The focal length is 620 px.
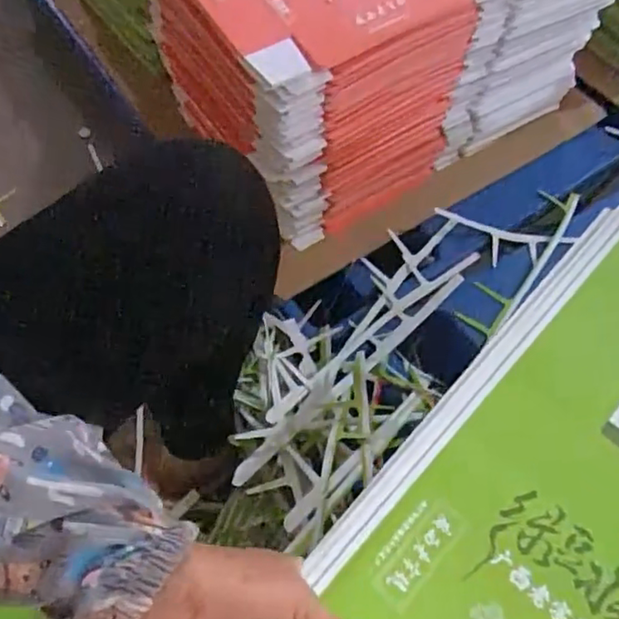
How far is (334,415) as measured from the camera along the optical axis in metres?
0.61

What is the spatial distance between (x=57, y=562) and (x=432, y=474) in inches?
9.25

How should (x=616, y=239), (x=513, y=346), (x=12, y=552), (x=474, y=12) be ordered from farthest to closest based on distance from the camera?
(x=474, y=12), (x=616, y=239), (x=513, y=346), (x=12, y=552)

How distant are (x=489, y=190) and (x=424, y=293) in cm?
19.3

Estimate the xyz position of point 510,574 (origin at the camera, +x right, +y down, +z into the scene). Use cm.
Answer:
(12.4, 16.4, 39.2)

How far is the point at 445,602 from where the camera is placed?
380 millimetres

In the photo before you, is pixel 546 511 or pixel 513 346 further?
pixel 513 346

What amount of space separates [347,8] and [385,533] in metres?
0.48

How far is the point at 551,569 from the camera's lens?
0.40 metres

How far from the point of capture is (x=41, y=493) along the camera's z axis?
305 millimetres

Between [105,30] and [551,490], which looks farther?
[105,30]

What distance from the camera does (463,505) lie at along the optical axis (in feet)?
1.34

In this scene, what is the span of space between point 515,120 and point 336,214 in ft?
0.91

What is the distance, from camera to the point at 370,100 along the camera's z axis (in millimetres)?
592

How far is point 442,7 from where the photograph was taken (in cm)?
55.6

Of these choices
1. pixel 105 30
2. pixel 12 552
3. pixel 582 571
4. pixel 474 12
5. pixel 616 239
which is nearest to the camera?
pixel 12 552

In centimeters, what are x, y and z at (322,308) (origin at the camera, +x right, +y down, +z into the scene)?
(1.5, -0.1, 72.0)

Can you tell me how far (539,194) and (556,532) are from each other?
52.1cm

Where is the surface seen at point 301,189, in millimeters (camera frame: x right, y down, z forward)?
(-10, -130, 672)

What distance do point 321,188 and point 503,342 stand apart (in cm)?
30.7

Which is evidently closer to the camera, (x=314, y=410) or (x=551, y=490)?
(x=551, y=490)

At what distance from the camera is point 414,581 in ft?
1.26

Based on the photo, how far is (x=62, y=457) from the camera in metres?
0.33
